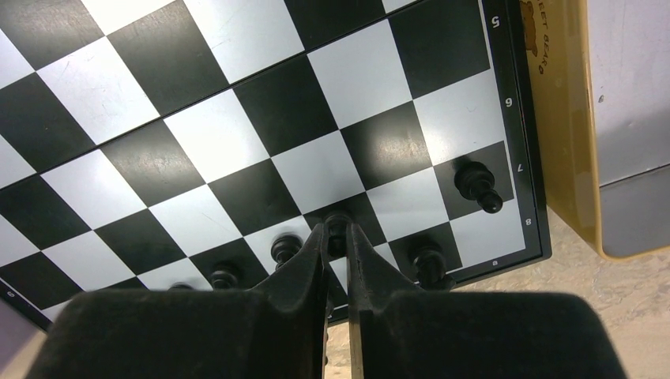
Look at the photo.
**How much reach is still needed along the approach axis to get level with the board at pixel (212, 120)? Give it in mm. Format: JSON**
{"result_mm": 27}

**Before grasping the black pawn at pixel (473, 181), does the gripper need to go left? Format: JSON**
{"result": false}

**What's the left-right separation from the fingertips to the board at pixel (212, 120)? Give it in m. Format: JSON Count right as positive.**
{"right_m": -0.050}

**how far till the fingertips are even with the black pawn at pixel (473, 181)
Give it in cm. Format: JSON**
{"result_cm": 1.5}

